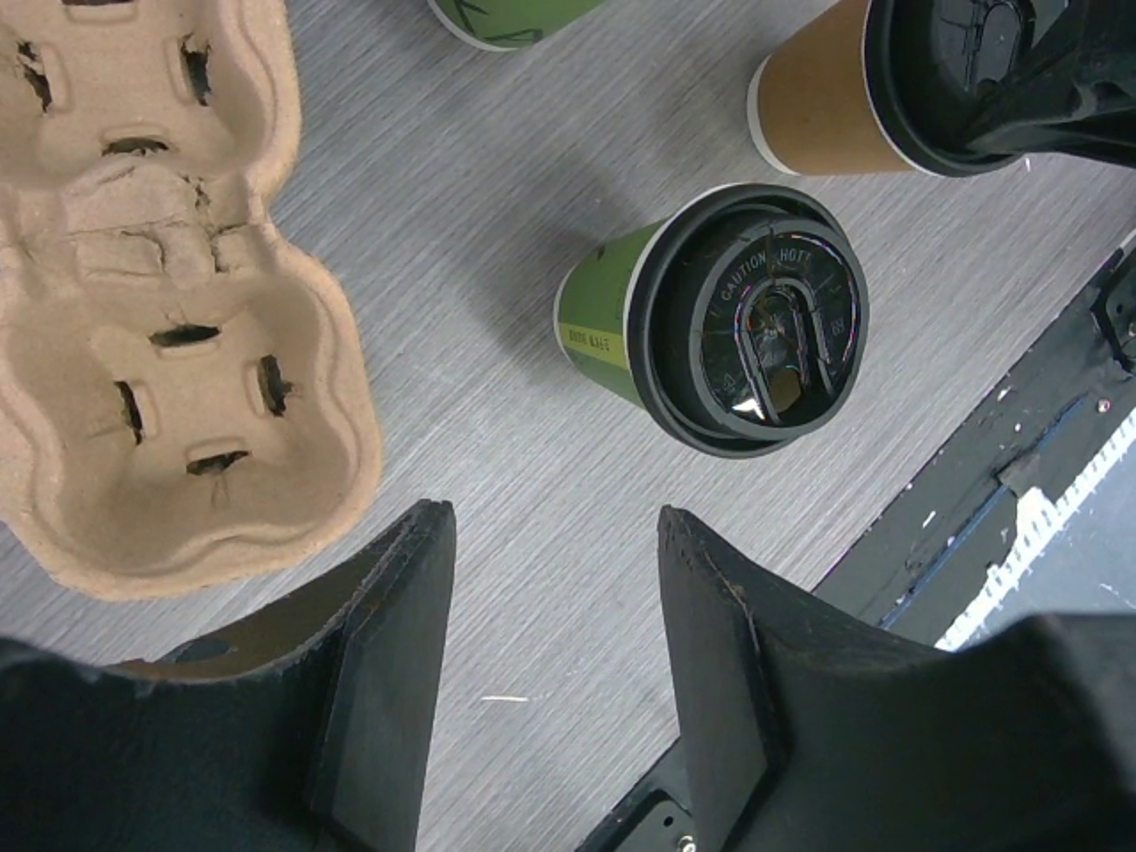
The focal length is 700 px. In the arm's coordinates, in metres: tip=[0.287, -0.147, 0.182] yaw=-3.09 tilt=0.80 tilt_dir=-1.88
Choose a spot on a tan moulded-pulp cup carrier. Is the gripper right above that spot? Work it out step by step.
Tan moulded-pulp cup carrier: at (190, 430)
Spot straight below the gripper: (423, 418)
Error right in the picture ≈ -0.087 m
Error up in the picture ≈ 0.003 m
Picture right, in the arm's axes = (cos(yaw), sin(yaw)) = (cos(-3.09), sin(-3.09)) = (-0.999, -0.052)
Picture up, in the arm's axes = (-sin(yaw), cos(yaw)) = (0.052, -0.999)
Move = error right × picture right + error up × picture up = -0.087 × (-0.999, -0.052) + 0.003 × (0.052, -0.999) = (0.087, 0.002) m
New position = tip + move = (0.287, -0.147) + (0.087, 0.002) = (0.374, -0.145) m
Distance to move = √(0.087² + 0.002²) = 0.087 m
Lined up (within 0.02 m)? 0.087 ≥ 0.02, so no
